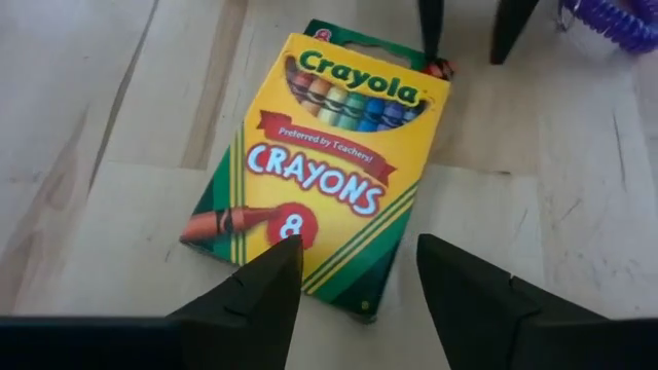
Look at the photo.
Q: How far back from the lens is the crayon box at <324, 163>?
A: Roughly 12.0 centimetres from the viewpoint.
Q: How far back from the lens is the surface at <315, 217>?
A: Roughly 11.4 centimetres from the viewpoint.
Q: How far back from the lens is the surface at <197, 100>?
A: Roughly 14.2 centimetres from the viewpoint.
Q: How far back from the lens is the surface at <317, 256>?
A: Roughly 11.0 centimetres from the viewpoint.
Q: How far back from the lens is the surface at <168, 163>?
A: Roughly 13.3 centimetres from the viewpoint.
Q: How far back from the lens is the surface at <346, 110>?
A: Roughly 12.7 centimetres from the viewpoint.
